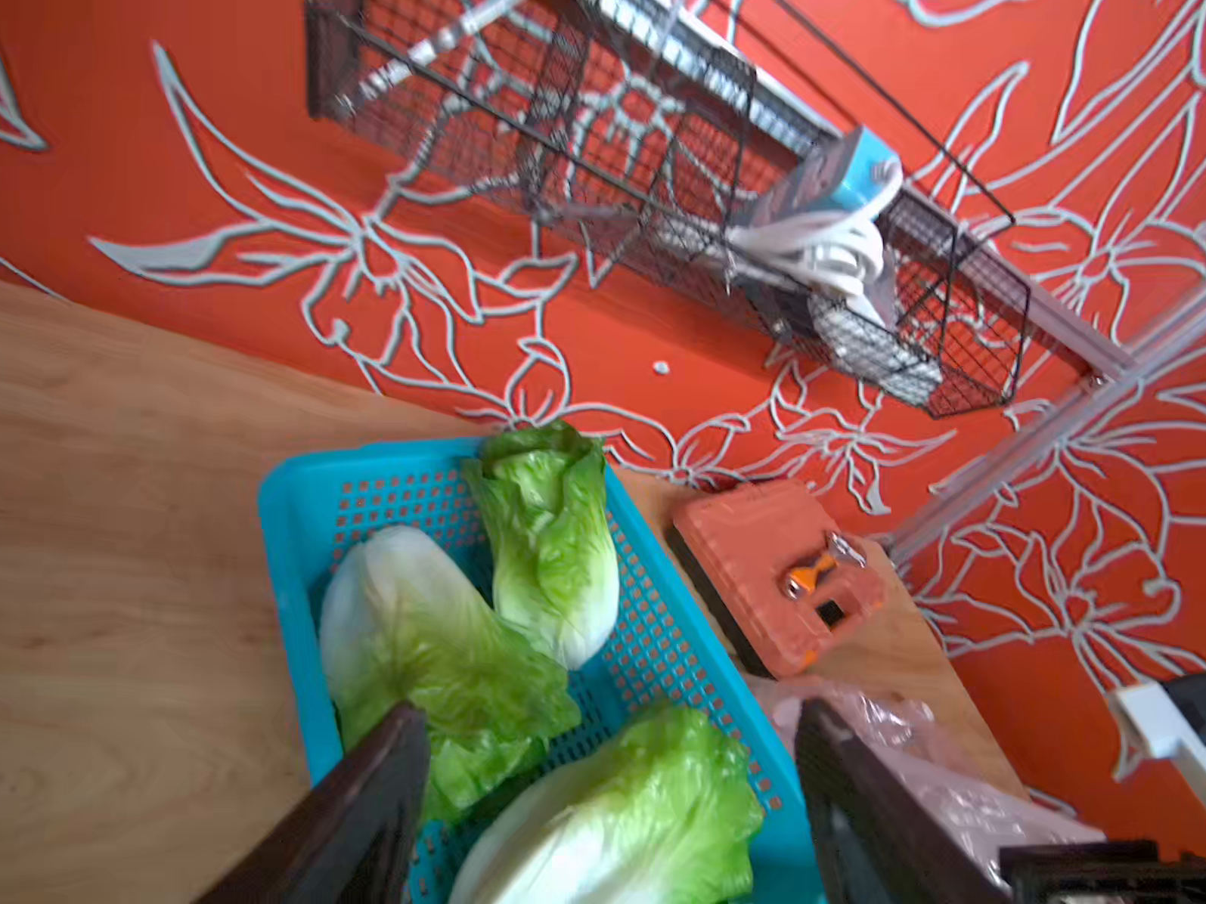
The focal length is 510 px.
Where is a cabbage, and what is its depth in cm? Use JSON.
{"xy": [537, 474], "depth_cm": 33.5}
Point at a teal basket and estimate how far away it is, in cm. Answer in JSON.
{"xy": [336, 496], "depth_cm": 33.2}
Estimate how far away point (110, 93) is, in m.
0.334
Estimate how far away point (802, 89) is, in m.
0.411
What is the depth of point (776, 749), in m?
0.332
